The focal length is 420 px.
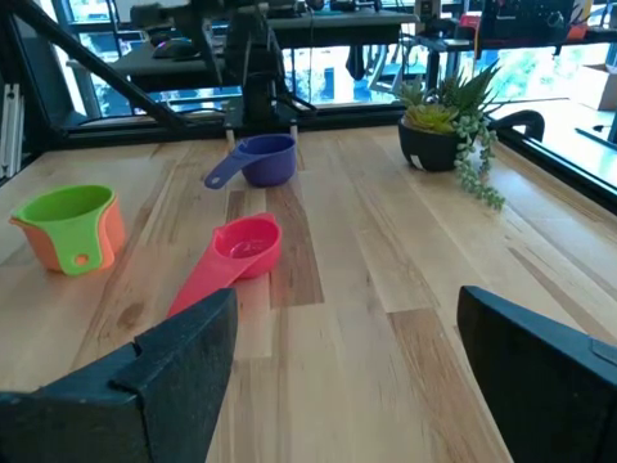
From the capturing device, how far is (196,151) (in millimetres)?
665

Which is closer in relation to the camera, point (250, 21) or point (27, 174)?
point (250, 21)

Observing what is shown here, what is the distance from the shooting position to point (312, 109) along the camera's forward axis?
2.480ft

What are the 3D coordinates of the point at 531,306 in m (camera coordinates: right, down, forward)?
(0.172, 0.058, 0.318)

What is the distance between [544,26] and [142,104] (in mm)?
2388

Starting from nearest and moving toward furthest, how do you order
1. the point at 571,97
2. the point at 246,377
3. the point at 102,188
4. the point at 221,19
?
the point at 246,377 < the point at 102,188 < the point at 221,19 < the point at 571,97

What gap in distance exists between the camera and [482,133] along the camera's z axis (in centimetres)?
50.9

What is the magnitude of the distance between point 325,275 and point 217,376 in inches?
10.87

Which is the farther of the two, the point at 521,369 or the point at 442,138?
the point at 442,138

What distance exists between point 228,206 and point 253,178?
0.056 m

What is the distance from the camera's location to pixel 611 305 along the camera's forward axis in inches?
12.34

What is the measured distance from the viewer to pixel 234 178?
55.8 cm

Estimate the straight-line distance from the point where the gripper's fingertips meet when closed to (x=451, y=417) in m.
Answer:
0.175

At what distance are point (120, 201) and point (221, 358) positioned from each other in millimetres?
478

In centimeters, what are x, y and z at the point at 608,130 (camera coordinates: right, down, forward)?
(228.8, -77.0, 313.5)

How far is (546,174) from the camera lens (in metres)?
0.526

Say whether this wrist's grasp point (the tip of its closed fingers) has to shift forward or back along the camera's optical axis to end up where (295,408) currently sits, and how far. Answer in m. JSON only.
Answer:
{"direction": "forward", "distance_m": 0.142}

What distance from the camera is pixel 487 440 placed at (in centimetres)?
22.7

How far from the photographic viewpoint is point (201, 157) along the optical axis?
63.5 cm

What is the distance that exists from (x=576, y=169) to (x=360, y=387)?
41.6 cm

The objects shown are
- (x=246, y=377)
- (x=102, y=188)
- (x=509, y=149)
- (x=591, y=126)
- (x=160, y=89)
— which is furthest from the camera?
(x=591, y=126)

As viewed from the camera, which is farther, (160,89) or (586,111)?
(586,111)

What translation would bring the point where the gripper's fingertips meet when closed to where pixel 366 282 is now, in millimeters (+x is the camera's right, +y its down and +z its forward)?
(38, 24, 244)

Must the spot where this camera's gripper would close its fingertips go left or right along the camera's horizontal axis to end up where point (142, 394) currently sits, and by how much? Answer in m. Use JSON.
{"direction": "left", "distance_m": 0.035}

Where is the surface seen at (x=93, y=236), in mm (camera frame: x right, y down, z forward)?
(-186, 4, 360)

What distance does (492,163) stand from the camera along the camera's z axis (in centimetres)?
56.3

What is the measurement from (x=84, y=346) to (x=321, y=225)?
0.241 m
